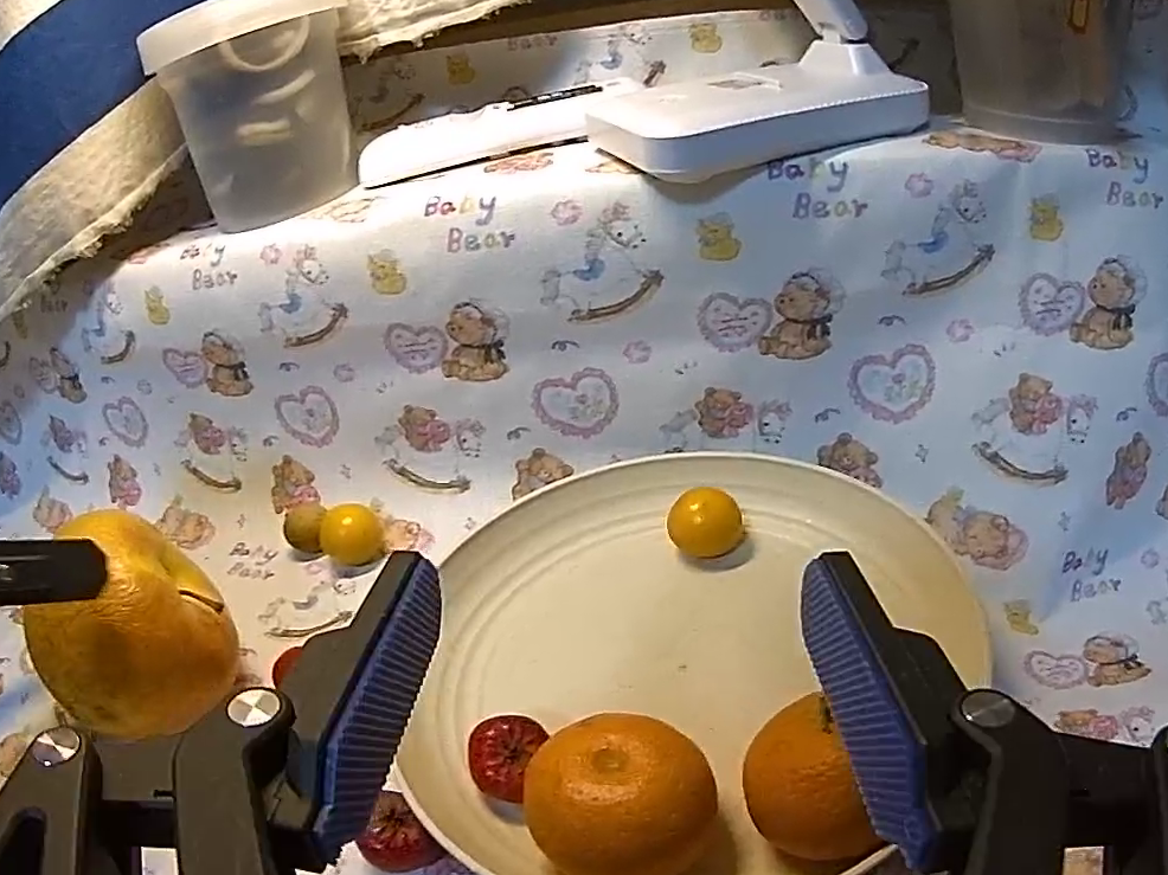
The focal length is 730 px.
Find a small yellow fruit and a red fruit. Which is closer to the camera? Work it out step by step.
Small yellow fruit: at (706, 522), depth ≈ 26.7 cm
Red fruit: at (505, 757), depth ≈ 18.6 cm
Comparison: 18.6 < 26.7
Closer: red fruit
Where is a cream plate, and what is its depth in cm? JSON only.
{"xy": [599, 621], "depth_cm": 25.4}
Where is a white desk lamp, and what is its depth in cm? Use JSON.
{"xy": [759, 116], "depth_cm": 23.9}
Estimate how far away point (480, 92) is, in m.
0.360
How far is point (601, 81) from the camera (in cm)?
35.0
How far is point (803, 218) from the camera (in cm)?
25.6
